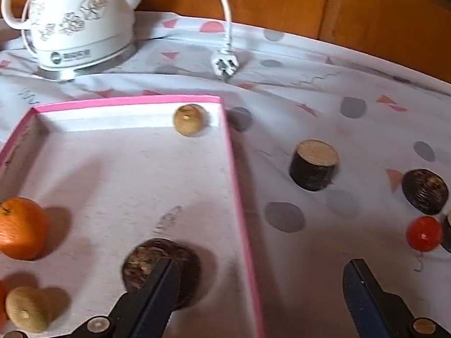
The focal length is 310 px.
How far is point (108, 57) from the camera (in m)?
0.347
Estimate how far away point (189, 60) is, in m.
0.385
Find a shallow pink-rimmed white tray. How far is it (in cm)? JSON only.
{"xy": [117, 179], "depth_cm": 21.9}
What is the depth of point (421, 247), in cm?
21.2
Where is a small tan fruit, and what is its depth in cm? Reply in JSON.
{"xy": [187, 120], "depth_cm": 25.1}
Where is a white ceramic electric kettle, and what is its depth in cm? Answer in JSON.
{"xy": [80, 19], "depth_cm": 28.6}
